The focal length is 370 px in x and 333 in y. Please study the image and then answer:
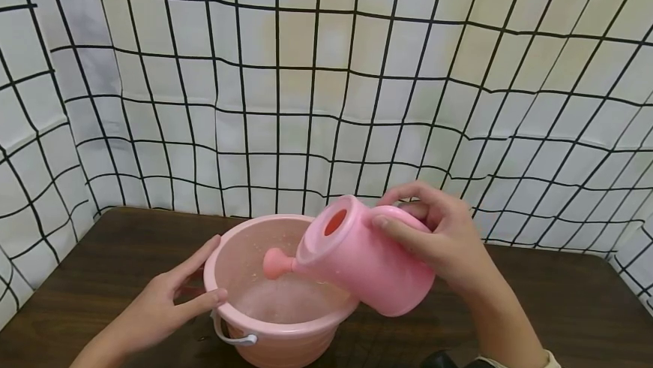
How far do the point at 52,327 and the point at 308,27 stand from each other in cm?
56.3

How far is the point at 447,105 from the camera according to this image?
0.561 metres

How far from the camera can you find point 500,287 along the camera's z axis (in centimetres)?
30.8

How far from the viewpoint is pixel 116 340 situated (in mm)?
348

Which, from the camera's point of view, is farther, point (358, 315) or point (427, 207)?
point (358, 315)

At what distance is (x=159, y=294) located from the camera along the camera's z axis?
38.0cm

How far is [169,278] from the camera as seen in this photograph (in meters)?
0.396

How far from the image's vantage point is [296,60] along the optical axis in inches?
20.23

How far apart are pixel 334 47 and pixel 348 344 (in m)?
0.473

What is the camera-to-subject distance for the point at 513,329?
1.003 ft

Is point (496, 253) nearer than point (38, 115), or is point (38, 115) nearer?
point (38, 115)

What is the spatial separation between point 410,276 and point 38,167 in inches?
19.74

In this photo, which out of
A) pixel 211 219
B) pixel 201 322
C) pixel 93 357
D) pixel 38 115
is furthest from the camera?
pixel 211 219

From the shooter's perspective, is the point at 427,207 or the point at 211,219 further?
the point at 211,219

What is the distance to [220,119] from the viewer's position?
58.6 centimetres

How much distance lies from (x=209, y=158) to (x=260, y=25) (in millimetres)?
266

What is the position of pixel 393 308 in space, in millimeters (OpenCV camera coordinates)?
(68, 140, 372)

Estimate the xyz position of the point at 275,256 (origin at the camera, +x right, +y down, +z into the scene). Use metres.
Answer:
(-0.061, 0.095, 0.433)

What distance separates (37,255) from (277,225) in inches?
13.91

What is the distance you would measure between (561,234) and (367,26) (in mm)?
569

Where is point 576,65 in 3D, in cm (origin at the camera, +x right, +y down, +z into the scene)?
(34.6, -18.3, 50.0)

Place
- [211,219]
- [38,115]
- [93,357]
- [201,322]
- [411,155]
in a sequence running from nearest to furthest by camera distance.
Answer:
[93,357]
[38,115]
[201,322]
[411,155]
[211,219]

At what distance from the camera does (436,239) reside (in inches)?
12.25
